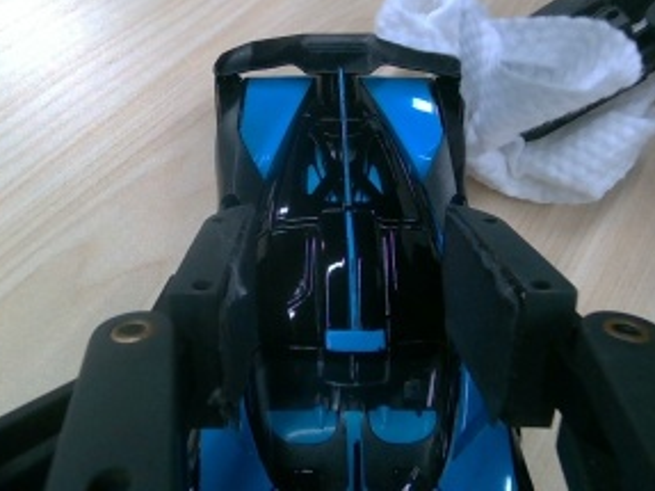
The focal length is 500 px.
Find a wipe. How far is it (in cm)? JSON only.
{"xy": [516, 90], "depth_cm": 13.1}
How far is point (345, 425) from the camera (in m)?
0.088
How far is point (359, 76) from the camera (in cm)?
12.9
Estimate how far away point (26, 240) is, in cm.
14.3
